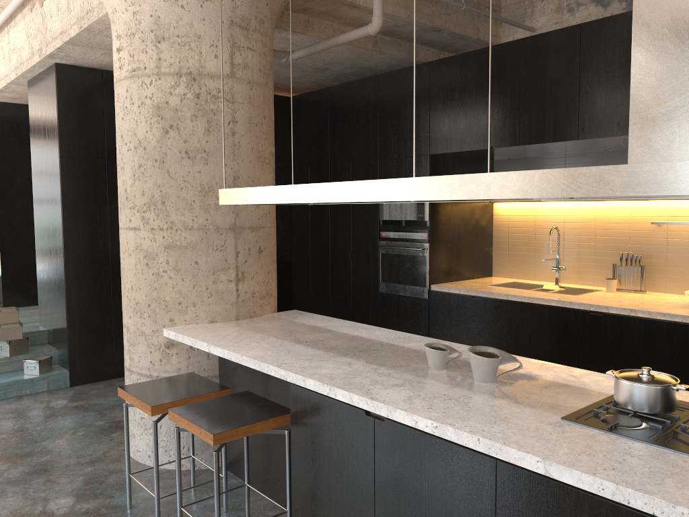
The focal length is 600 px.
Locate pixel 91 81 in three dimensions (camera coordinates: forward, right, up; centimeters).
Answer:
(565, -240, 168)

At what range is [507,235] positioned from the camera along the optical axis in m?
6.13

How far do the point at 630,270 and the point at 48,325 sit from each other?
5.59 meters

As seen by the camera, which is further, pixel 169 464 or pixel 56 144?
pixel 56 144

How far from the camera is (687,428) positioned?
1.94 m

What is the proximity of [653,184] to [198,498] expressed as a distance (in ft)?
9.71

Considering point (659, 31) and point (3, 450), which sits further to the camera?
point (3, 450)

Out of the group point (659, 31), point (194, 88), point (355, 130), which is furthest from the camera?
point (355, 130)

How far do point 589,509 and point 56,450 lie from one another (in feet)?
12.4

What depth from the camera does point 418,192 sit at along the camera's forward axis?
2.30 m

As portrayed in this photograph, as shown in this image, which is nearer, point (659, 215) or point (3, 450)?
point (3, 450)

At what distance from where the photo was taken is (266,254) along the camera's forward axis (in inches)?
160

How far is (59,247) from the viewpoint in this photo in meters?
5.66

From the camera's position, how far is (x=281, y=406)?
296cm

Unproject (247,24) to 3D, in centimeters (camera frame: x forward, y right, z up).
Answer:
(382, -62, 150)

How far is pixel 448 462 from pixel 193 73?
109 inches

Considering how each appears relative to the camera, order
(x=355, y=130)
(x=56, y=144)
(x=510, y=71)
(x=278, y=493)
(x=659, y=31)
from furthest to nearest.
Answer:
1. (x=355, y=130)
2. (x=56, y=144)
3. (x=510, y=71)
4. (x=278, y=493)
5. (x=659, y=31)

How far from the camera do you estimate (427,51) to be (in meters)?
6.11

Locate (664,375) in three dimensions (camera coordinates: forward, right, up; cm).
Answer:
(216, 116, -42)

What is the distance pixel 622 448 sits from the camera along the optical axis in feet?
5.85

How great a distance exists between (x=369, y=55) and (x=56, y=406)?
429cm

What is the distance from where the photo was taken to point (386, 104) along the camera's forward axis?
19.4 feet

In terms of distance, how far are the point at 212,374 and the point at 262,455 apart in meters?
0.64
